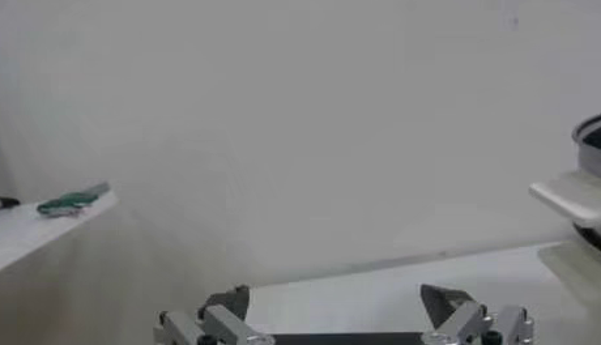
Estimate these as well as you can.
Are the camera and the spot at pixel x=451, y=209 separated by more than 14 inches? Yes or no?
Yes
How much distance separates the camera from the spot at pixel x=106, y=243? Answer in inches. Roughly is fine. Write numbers in words.
Twenty-eight inches
What is the distance between the camera and the spot at pixel x=423, y=141? Answer in inches. Roughly is fine. Write numbers in words.
Twenty-four inches
Which one's further back, the spot at pixel x=430, y=282 or the spot at pixel x=141, y=177?
The spot at pixel x=141, y=177
How much distance separates the camera from the spot at pixel x=297, y=41? Answer in inches. Roughly is fine. Write numbers in words.
Twenty-four inches
Straight-line distance, the spot at pixel x=344, y=126 to the spot at pixel x=423, y=141? Answer in inches. Roughly is fine. Write numbers in words.
Five inches
Distance of the spot at pixel x=344, y=126 from the lens? Answer in inches. Roughly is fine. Write numbers in words.
Twenty-five inches
What is the Euclidean distance between the spot at pixel x=430, y=282 and the spot at pixel x=106, y=243? Answer in inches. Roughly is fine. Write numbers in words.
Twenty inches
